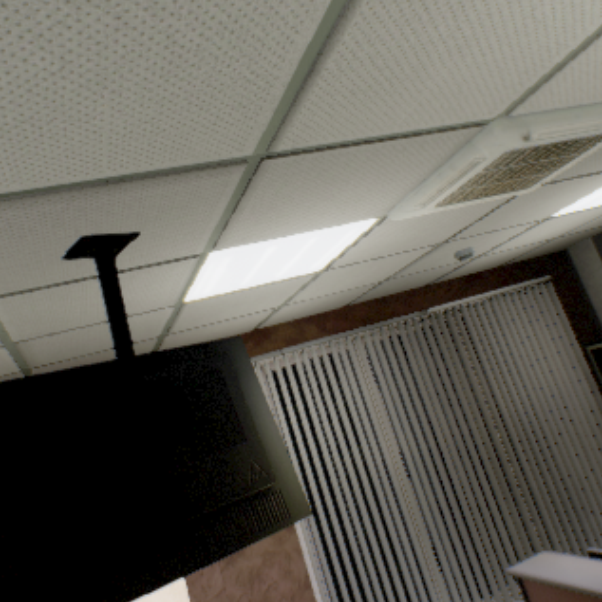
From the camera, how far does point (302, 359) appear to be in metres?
6.26

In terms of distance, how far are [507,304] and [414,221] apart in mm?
3729

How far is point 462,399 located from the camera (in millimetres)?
6425

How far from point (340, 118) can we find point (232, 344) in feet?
4.58

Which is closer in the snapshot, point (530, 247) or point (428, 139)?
point (428, 139)

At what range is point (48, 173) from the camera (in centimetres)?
163

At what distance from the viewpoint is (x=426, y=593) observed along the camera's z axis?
242 inches

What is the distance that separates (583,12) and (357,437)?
509 cm

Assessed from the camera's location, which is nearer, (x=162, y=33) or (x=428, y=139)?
(x=162, y=33)

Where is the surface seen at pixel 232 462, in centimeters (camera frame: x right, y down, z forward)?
(-29, 64, 258)

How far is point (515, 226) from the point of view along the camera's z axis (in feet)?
15.8

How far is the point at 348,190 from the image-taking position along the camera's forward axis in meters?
2.62

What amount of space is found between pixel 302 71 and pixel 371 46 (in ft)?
0.61

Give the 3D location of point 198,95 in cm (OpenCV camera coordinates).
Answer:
(-26, -53, 148)

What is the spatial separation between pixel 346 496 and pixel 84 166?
4.80 metres

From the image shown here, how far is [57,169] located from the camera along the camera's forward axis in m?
1.63

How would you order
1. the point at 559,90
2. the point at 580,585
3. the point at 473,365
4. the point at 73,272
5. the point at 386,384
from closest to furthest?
the point at 559,90
the point at 73,272
the point at 580,585
the point at 386,384
the point at 473,365

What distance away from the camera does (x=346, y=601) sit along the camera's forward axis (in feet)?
18.4

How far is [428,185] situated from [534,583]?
101 inches

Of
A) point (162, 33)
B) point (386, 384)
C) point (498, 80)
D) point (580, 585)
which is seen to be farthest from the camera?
point (386, 384)

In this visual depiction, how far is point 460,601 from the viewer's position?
19.3 feet

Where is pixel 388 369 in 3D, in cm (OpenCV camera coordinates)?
(85, 63, 622)

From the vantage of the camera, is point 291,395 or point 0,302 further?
point 291,395
